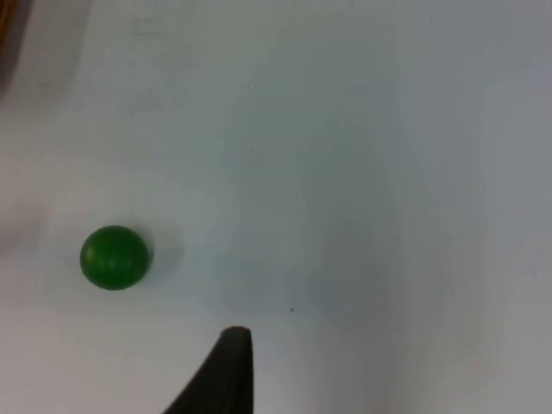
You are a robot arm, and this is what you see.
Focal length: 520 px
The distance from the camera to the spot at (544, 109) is 408 mm.
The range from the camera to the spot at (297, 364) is 360 mm.
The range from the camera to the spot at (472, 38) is 428 mm.
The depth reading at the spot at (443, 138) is 404 mm.
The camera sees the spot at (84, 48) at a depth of 436 mm.
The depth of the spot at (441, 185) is 393 mm.
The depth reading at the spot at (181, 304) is 374 mm.
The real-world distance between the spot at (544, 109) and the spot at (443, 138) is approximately 81 mm.
